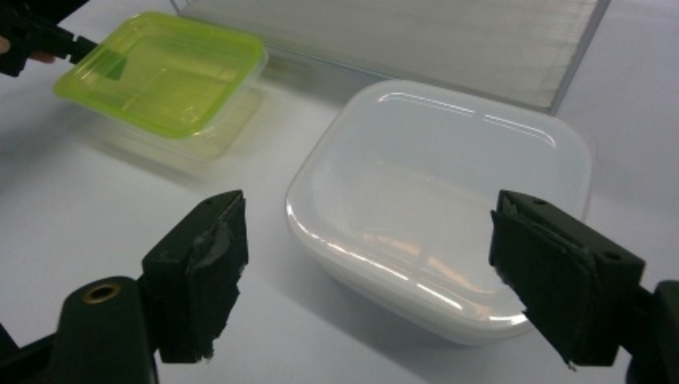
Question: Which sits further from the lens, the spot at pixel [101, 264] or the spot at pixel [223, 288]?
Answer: The spot at pixel [101, 264].

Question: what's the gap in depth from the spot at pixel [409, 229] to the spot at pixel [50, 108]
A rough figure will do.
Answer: 0.14 meters.

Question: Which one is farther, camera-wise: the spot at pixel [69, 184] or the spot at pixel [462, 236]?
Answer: The spot at pixel [69, 184].

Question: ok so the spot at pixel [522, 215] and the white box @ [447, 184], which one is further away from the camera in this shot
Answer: The white box @ [447, 184].

